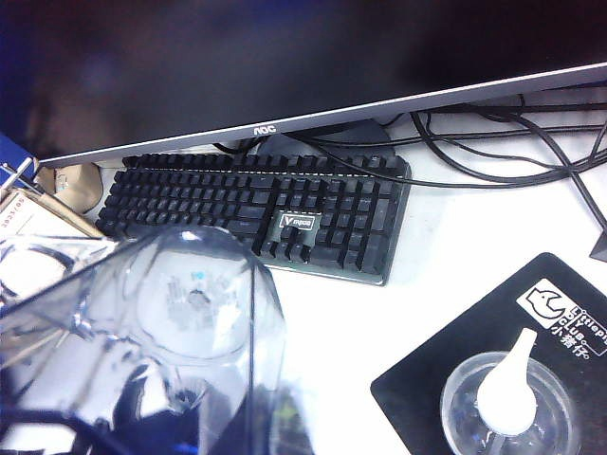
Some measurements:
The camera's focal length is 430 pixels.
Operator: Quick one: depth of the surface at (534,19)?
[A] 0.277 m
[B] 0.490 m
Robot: [A]
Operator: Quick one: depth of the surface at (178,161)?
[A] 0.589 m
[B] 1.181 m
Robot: [A]
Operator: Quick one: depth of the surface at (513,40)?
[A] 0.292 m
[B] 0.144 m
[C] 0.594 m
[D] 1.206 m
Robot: [A]
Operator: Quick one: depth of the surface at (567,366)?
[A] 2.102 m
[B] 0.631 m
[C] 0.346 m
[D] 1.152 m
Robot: [C]
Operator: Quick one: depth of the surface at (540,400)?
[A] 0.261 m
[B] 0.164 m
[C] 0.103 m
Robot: [A]
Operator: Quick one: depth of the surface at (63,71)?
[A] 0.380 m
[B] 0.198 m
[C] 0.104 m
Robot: [A]
